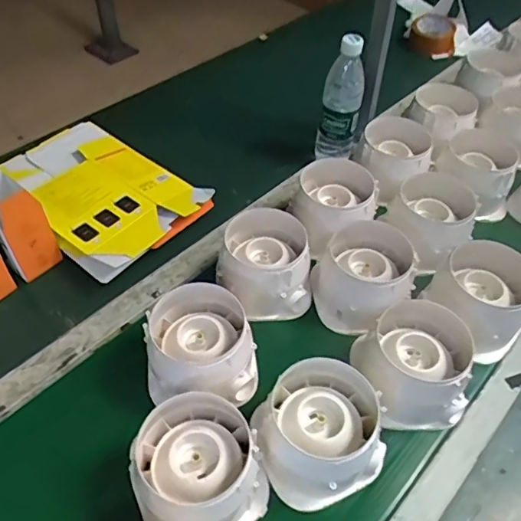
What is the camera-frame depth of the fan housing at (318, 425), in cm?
58.1
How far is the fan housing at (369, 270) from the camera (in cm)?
72.4
